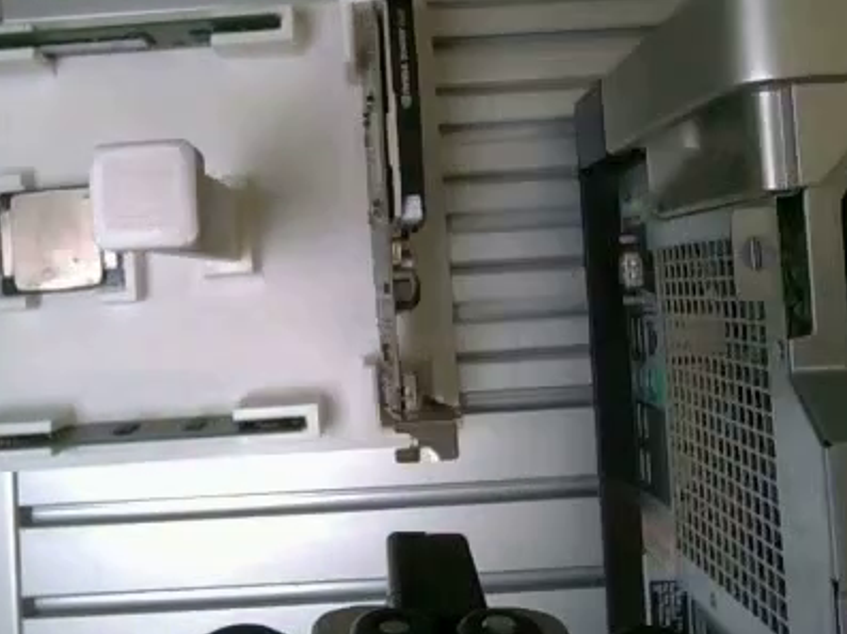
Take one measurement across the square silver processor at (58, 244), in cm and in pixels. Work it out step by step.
True size ≈ 4.2 cm
Edge pixels: (54, 190), (62, 290)
Apparent size = √((62 − 54)² + (290 − 190)²) = 100 px
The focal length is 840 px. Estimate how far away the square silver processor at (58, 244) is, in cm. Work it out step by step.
Distance from the camera = focal length × true size / apparent size = 840 × 4.2 / 100 = 35.3 cm
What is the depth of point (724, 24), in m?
0.212
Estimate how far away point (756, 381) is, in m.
0.232
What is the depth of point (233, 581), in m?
0.363
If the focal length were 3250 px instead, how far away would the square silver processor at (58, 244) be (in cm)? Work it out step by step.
Distance from the camera = focal length × true size / apparent size = 3250 × 4.2 / 100 = 136.5 cm
